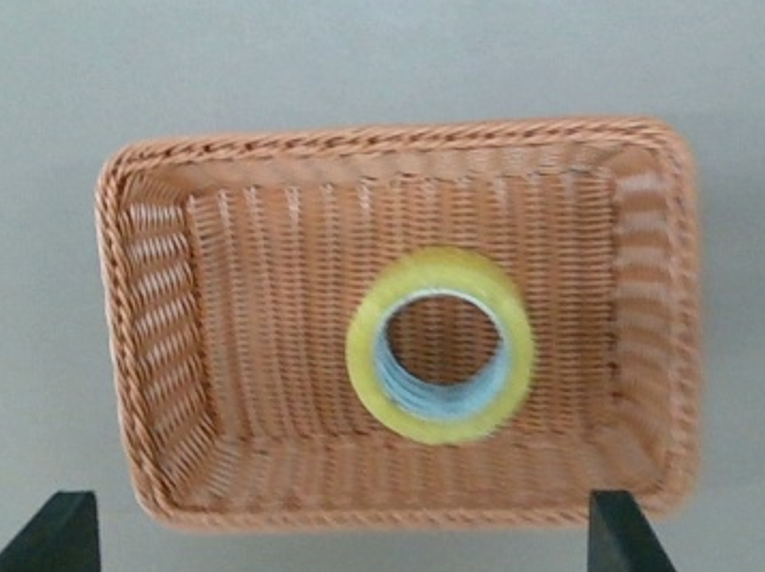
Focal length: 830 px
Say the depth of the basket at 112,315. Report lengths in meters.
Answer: 0.491 meters
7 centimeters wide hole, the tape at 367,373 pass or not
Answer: no
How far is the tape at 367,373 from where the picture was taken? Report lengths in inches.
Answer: 19.5 inches
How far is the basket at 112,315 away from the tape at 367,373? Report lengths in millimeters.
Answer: 155 millimeters
